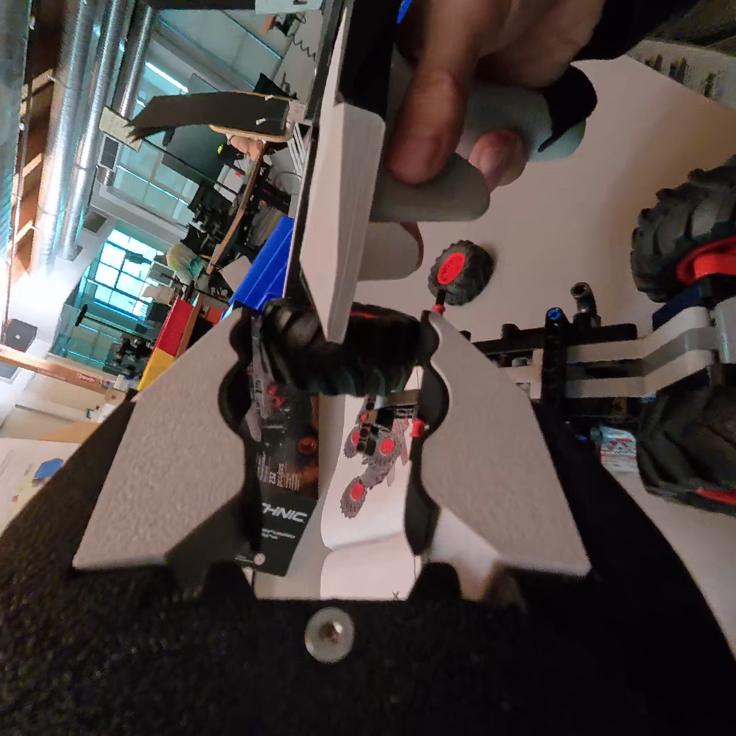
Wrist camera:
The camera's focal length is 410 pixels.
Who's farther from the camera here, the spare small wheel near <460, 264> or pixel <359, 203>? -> spare small wheel near <460, 264>
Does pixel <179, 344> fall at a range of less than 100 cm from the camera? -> No.
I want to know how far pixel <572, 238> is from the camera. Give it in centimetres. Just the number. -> 29.9
